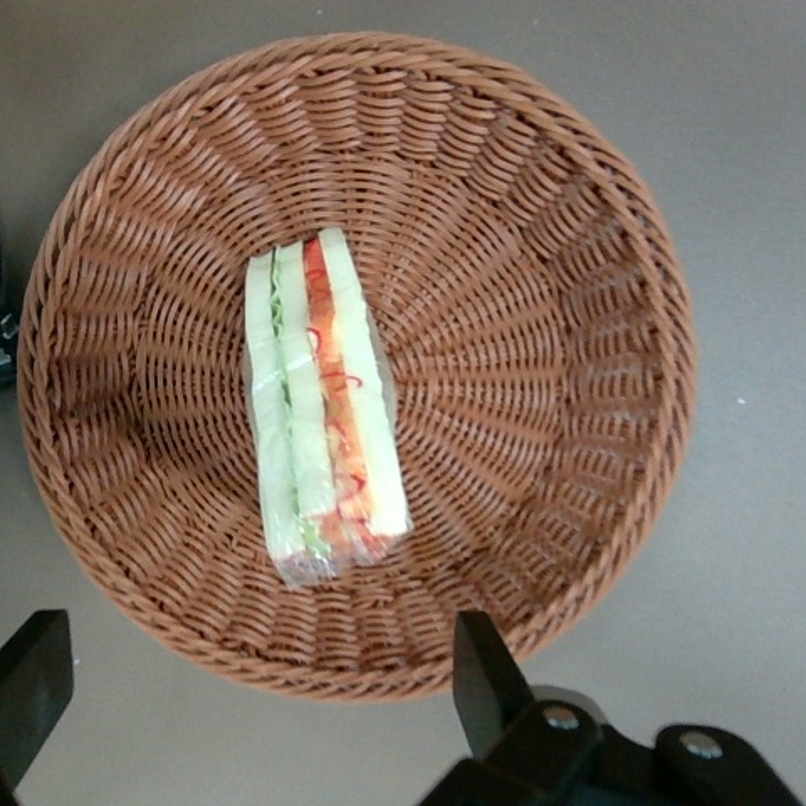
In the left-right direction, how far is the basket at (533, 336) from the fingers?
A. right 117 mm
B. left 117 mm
A
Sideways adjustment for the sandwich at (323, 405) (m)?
right 0.015 m
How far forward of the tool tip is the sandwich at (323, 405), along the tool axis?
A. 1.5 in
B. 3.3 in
B
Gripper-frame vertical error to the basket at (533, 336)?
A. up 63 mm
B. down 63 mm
A
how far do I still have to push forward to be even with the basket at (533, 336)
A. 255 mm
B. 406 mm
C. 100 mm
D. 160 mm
D
